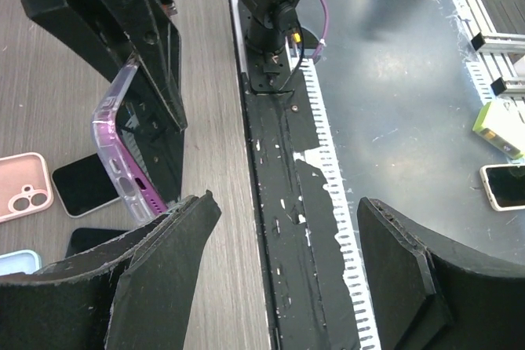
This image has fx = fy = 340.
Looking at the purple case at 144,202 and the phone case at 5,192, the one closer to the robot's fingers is the purple case.
